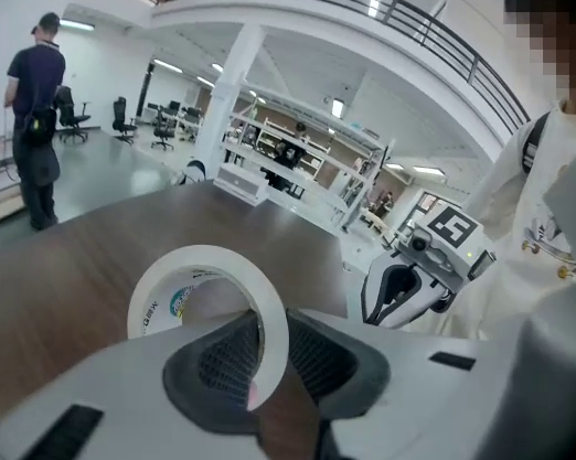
Question: how far the tape at x=202, y=260 from point x=371, y=313
Answer: 0.166 metres

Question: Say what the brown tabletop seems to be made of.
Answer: Wood or wood laminate

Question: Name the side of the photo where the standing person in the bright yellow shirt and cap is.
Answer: Left side, but the shirt is dark, not yellow

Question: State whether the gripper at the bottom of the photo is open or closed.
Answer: The gripper is mostly closed, with one side of a roll pinched between its fingers.

